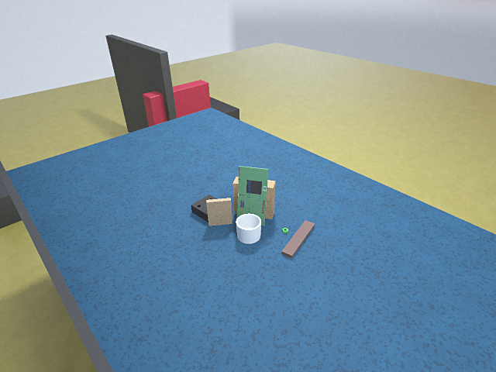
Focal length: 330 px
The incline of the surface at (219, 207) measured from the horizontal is 90°.
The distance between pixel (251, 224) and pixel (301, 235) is 15.8 cm.
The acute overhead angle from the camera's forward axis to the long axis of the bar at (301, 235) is 33°.
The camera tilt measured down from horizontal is 34°.
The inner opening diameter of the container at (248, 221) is 6.6 cm.
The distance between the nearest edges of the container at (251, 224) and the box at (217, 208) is 4.0 cm.
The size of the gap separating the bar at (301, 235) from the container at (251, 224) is 8.5 cm.
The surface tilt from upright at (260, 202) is 15°.
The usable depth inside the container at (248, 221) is 5.0 cm.
